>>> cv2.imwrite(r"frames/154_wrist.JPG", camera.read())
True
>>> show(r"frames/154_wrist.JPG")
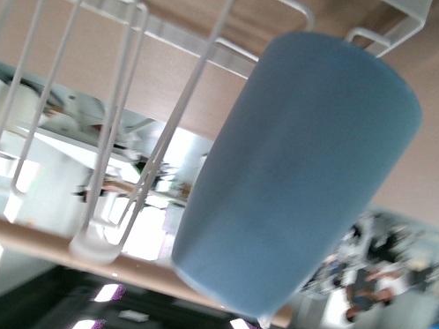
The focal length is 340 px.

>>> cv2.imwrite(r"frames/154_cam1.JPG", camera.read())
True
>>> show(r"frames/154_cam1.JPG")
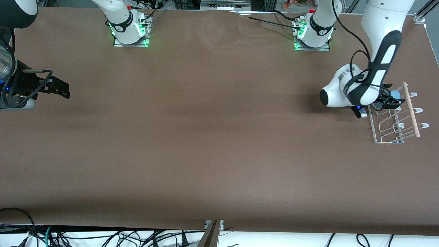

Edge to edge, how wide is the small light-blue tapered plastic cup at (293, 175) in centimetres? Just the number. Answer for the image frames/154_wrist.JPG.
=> 7
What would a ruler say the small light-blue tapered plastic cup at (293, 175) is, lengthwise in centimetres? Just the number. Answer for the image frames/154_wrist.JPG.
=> 11
